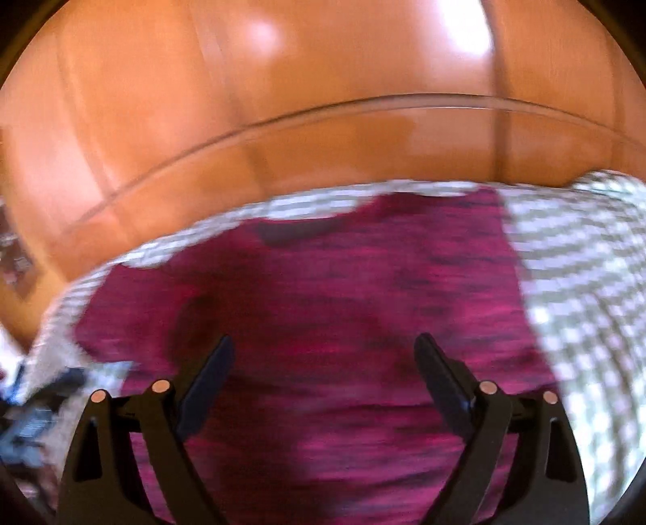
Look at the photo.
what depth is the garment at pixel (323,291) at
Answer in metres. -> roughly 0.213 m
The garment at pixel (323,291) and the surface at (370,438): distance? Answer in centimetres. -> roughly 12.6 cm
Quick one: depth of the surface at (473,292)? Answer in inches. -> roughly 6.9 in
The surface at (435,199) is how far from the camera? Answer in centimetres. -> roughly 26.8 cm
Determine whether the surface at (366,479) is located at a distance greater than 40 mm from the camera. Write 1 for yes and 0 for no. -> 1
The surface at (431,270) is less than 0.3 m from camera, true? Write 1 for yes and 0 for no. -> 1
